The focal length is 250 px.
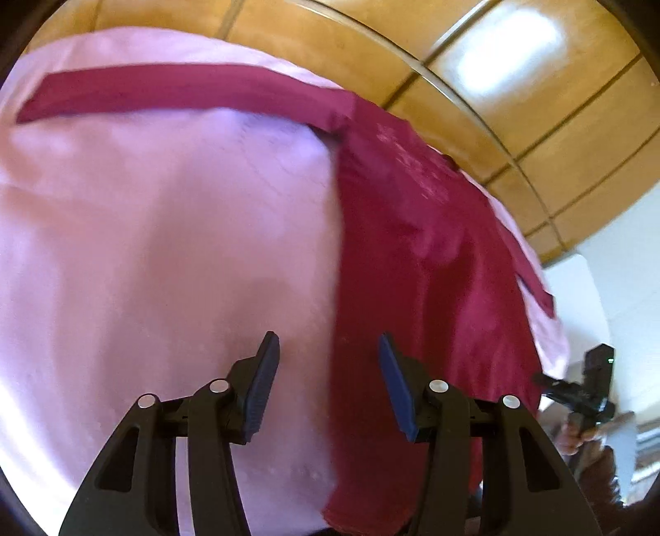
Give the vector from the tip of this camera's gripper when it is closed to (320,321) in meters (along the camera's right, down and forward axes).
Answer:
(-0.006, -0.006, 0.021)

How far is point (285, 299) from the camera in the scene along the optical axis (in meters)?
0.145

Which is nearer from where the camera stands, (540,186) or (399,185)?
(399,185)

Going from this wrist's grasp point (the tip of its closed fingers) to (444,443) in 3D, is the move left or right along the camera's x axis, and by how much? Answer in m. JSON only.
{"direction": "right", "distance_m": 0.029}

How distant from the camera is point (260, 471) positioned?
92 millimetres

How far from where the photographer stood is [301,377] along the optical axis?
5.06 inches

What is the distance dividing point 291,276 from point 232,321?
1.89 inches

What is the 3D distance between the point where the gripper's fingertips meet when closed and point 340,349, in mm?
19

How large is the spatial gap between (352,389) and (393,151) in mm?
275

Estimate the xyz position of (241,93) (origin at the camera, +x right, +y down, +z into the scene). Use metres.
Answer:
(-0.086, -0.175, 0.190)

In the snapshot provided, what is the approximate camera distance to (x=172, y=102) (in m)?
0.160

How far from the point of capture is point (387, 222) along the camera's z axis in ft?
0.746

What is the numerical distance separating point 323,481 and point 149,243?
0.161 metres

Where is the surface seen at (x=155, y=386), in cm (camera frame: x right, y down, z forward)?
(-7.9, 5.1, 8.7)

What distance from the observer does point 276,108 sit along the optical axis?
212 millimetres

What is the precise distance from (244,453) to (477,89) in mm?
704

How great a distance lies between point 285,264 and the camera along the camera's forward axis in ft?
0.515

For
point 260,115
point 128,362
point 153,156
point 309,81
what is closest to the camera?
point 128,362

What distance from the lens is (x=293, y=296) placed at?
150mm

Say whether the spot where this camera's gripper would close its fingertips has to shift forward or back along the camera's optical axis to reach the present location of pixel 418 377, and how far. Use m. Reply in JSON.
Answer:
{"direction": "back", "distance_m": 0.050}

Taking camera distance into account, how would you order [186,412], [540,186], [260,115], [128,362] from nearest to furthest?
[186,412] → [128,362] → [260,115] → [540,186]

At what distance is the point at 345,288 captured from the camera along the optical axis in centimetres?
17.1

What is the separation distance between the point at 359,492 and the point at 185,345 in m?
0.128

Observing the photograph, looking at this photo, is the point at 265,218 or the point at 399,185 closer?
the point at 265,218

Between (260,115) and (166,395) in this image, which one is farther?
(260,115)

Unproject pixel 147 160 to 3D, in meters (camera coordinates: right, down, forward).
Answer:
(-0.129, -0.081, 0.132)

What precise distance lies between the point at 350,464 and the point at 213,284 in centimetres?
12.9
